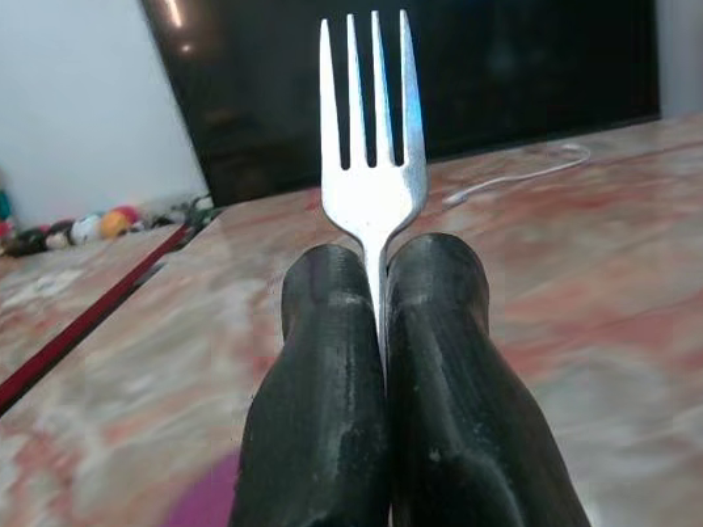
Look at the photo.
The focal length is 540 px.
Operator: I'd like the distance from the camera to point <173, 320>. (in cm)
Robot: About 55.8 centimeters.
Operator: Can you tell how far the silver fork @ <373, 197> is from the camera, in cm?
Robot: The silver fork @ <373, 197> sits about 11.3 centimeters away.
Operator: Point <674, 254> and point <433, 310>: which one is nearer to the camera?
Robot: Point <433, 310>, I think.
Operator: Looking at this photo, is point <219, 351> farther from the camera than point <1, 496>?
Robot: yes
